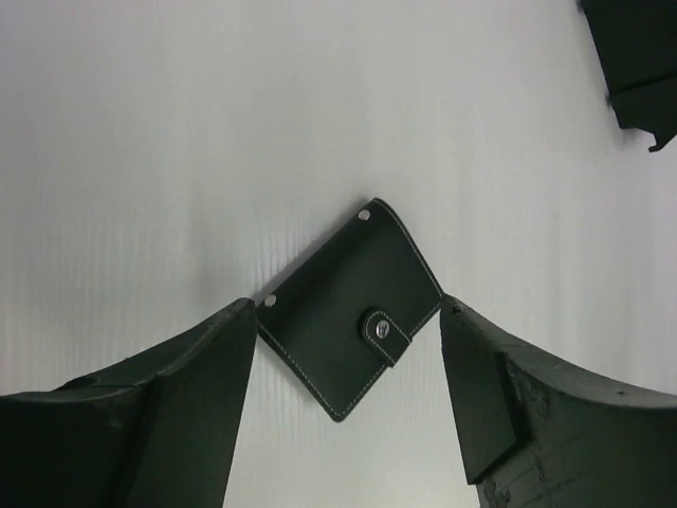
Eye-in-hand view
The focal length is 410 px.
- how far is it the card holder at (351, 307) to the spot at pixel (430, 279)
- Around 58mm.
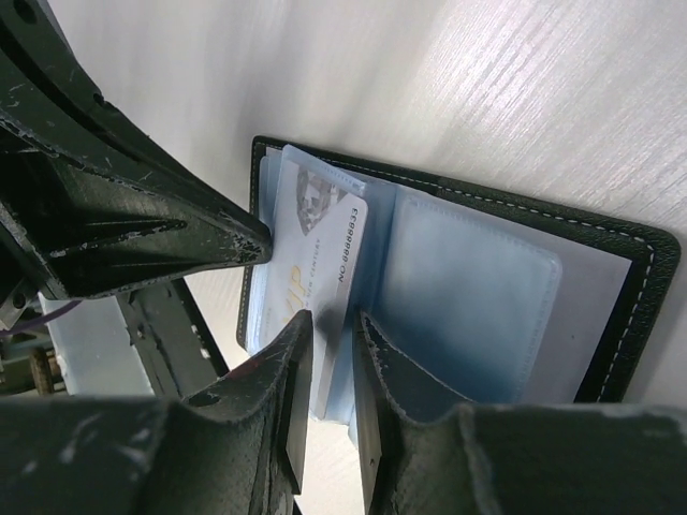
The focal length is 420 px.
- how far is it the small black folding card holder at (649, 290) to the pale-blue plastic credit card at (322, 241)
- Around 96mm.
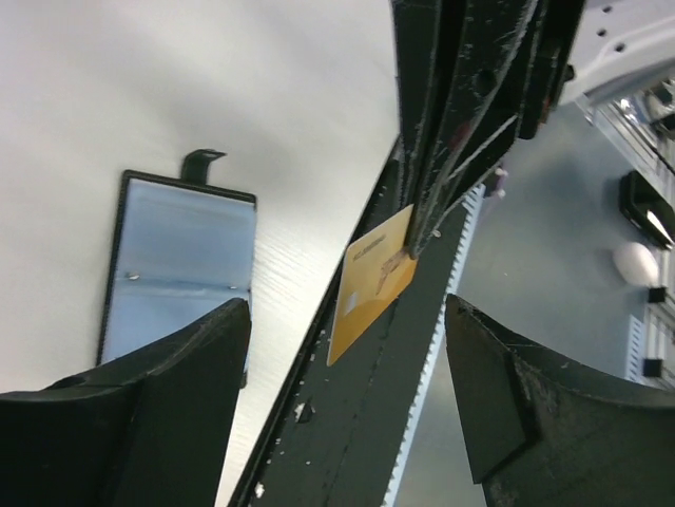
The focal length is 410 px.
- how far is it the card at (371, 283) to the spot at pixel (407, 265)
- Around 38mm.
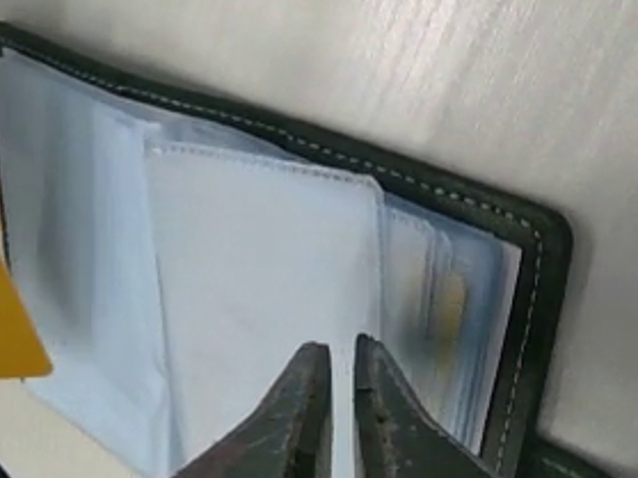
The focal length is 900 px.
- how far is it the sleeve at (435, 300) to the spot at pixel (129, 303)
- Around 87mm.
